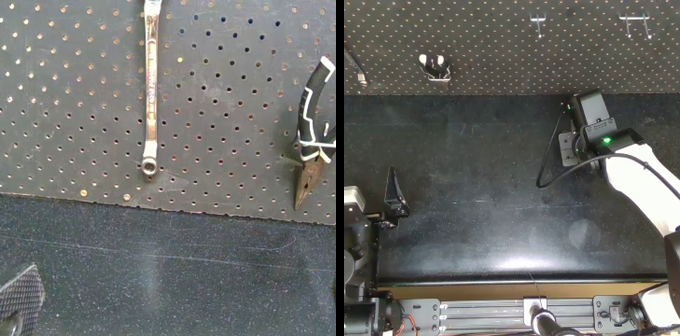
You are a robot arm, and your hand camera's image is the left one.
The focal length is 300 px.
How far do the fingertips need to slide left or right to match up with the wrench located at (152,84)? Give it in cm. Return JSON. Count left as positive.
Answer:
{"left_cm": 4}
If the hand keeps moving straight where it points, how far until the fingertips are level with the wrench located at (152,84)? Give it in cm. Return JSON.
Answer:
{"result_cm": 24}
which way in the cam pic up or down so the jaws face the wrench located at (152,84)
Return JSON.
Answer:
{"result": "up"}
